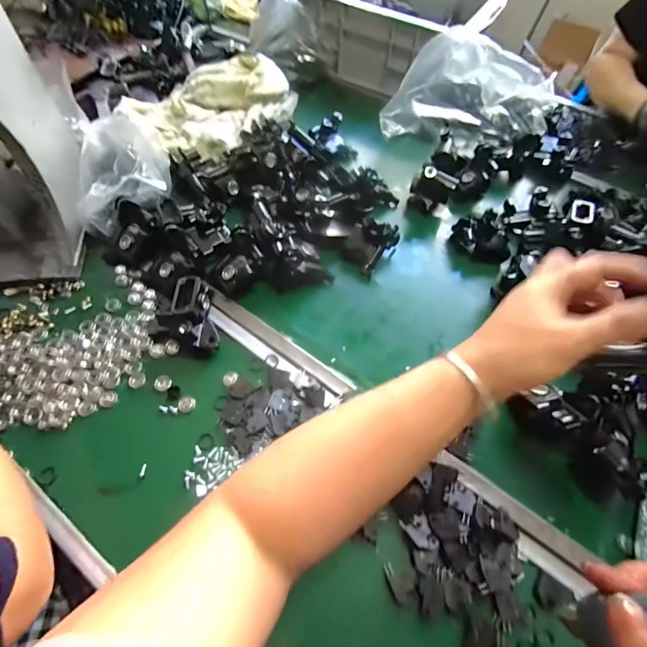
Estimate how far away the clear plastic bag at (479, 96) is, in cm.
66.5
